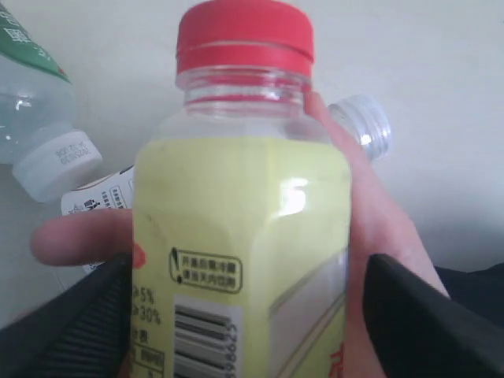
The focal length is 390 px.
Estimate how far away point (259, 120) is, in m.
0.089
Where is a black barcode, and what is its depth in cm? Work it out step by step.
Position in the image: (207, 336)
Endpoints: (174, 341), (237, 342)
Apparent size = √((237 - 174)² + (342 - 341)²) = 63 px
Real size ≈ 1.4 cm
Distance from the camera = focal length × real size / apparent size = 390 × 1.4 / 63 = 8.7 cm
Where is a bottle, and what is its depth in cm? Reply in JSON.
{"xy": [242, 206], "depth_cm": 7.9}
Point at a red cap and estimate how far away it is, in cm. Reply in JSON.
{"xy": [260, 33], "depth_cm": 8.9}
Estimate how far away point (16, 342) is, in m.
0.070
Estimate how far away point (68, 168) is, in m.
0.196
